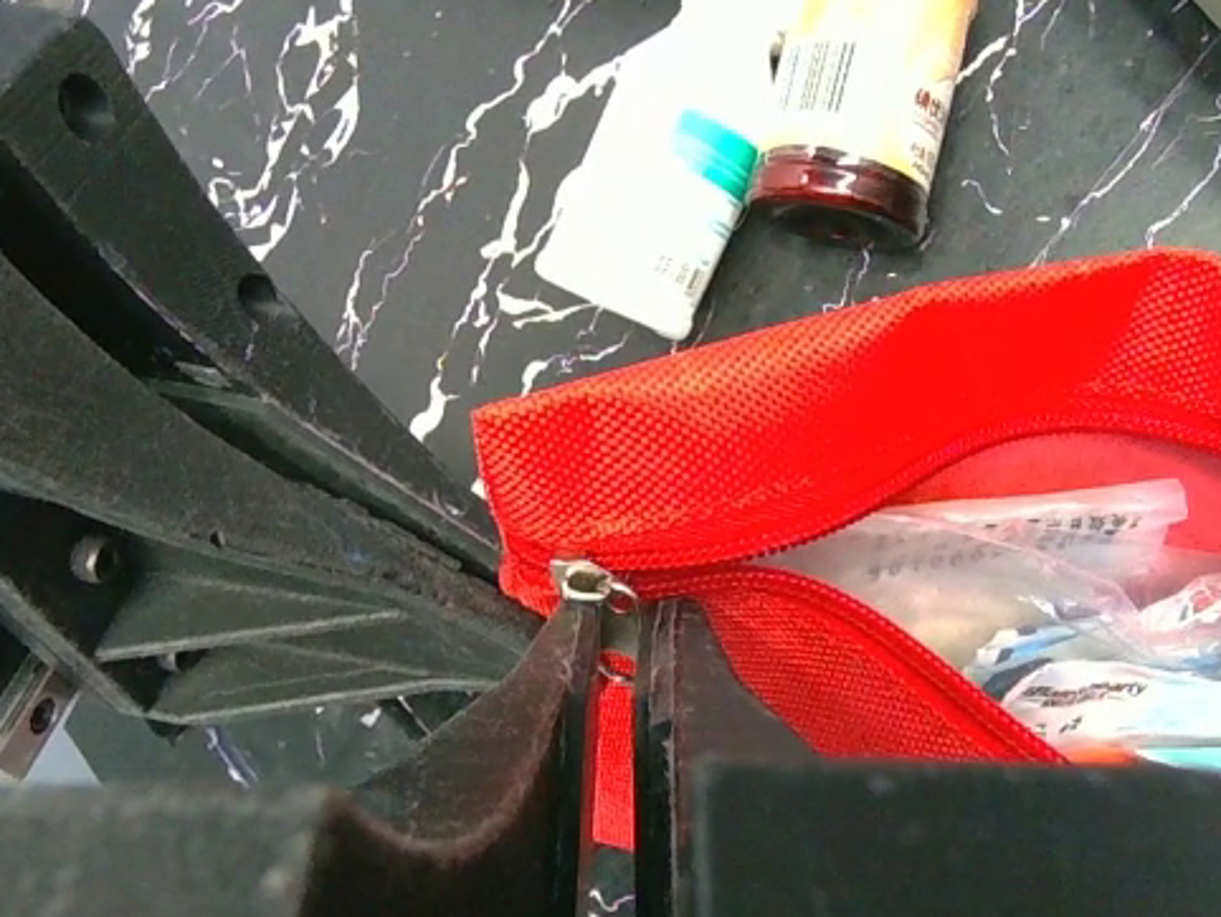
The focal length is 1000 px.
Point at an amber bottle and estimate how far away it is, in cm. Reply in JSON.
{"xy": [870, 62], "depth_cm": 22.6}
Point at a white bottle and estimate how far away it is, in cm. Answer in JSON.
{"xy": [649, 208], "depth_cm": 25.1}
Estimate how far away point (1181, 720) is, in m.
0.147
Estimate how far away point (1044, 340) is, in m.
0.141
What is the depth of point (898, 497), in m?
0.152
